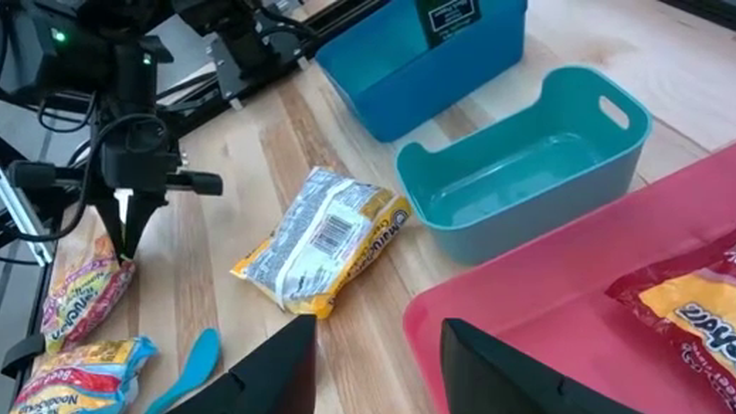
Which direction should the red-and-yellow noodle packet at pixel x=711, y=295 be nudged, right or left, to bring it sideways toward the snack packet at pixel x=345, y=217 in the picture? left
Would the NumPy slice img[:, img.shape[1] // 2:] include the red-and-yellow noodle packet at pixel x=711, y=295? yes
If the only one of the red-and-yellow noodle packet at pixel x=711, y=295 and the snack packet at pixel x=345, y=217 left unmoved is the one nearest the lens, is the red-and-yellow noodle packet at pixel x=711, y=295 left unmoved? yes
